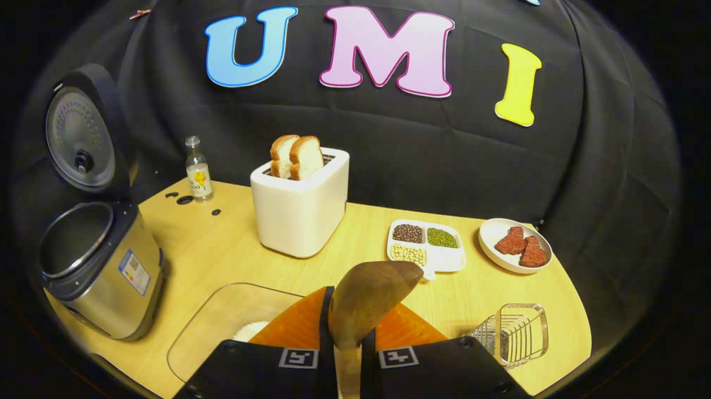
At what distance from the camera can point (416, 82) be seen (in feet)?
1.686

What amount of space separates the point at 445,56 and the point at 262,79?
52.1 centimetres

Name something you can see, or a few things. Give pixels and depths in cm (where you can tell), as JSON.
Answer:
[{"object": "wire chopstick holder", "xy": [517, 332]}, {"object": "cooker", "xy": [100, 268]}, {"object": "clear container", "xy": [212, 326]}, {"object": "white toaster", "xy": [300, 201], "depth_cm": 32.2}, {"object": "small bottle", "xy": [198, 170], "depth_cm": 46.4}]

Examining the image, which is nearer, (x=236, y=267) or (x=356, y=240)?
(x=236, y=267)

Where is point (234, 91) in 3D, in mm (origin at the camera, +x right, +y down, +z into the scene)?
(-354, -358, 529)

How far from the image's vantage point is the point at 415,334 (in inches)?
3.21

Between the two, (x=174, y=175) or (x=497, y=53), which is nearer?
(x=497, y=53)

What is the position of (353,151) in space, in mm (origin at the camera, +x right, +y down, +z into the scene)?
(-5, -150, 618)

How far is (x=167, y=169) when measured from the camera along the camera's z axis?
60.8 cm

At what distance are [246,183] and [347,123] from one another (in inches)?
15.40

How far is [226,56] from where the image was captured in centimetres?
46.9

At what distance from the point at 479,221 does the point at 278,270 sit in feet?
1.642

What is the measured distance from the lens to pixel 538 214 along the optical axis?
71.1 cm

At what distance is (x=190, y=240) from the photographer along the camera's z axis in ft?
1.258

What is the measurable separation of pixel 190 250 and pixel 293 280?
0.759 feet

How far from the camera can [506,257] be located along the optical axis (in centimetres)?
39.7

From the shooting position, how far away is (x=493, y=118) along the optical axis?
1.794 feet

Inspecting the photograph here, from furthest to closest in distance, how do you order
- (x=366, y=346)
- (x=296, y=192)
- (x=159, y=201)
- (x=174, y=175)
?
(x=174, y=175)
(x=159, y=201)
(x=296, y=192)
(x=366, y=346)
